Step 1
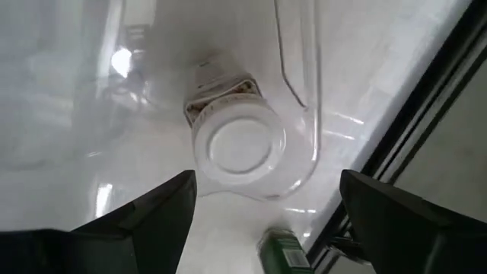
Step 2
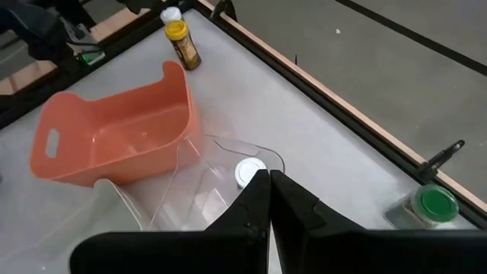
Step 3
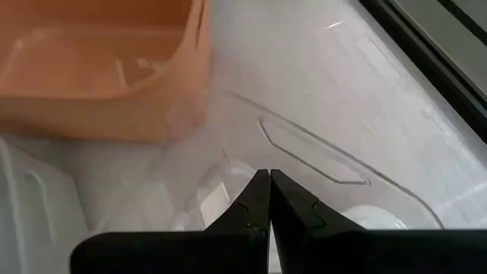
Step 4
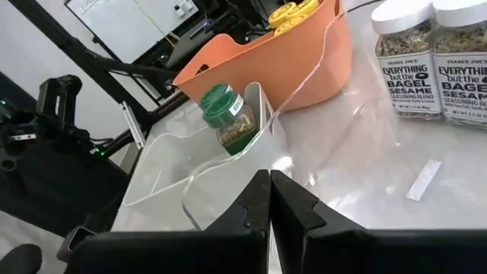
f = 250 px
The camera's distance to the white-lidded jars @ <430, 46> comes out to 18.4 cm.
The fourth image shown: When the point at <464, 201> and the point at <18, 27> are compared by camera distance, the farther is the point at <18, 27>.
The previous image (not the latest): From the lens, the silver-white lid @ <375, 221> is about 22.3 cm away.
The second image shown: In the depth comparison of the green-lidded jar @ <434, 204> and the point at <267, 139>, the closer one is the green-lidded jar @ <434, 204>.
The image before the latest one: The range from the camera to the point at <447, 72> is 26.8 cm.
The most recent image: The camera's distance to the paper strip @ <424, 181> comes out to 20.1 cm.
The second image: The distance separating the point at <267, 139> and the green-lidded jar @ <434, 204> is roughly 28.0 cm.
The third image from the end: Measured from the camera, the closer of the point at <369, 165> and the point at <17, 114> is the point at <369, 165>.
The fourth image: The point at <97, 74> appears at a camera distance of 68.4 cm.
